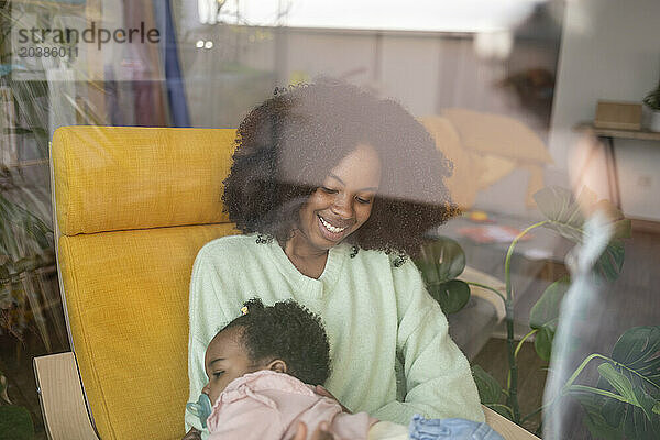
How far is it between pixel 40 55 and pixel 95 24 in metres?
0.15

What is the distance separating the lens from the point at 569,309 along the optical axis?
3.39 ft

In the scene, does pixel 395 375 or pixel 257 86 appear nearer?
pixel 395 375

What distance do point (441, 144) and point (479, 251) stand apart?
0.20 m

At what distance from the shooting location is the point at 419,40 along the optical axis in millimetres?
1057

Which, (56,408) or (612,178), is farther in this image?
(56,408)

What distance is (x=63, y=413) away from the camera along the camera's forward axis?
1.14m

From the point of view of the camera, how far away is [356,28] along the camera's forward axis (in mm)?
1138

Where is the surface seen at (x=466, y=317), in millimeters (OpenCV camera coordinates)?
(241, 171, 1084)

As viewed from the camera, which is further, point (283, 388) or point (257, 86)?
point (257, 86)

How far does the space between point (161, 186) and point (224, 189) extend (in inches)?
4.5

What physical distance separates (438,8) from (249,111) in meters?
0.38

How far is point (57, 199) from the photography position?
3.61 ft

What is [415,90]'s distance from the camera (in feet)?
3.47

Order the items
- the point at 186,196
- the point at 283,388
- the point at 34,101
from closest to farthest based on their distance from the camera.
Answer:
the point at 283,388 → the point at 186,196 → the point at 34,101

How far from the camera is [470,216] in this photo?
106cm

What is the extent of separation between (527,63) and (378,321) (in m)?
0.47

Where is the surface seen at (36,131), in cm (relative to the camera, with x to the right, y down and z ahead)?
(-64, -19, 135)

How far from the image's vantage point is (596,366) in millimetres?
1039

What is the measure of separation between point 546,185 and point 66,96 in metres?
1.08

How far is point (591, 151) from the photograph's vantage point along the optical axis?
0.95 m

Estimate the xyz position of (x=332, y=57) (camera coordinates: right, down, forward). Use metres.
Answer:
(0.01, -0.30, 1.15)

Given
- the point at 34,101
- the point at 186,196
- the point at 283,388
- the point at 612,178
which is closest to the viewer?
the point at 283,388
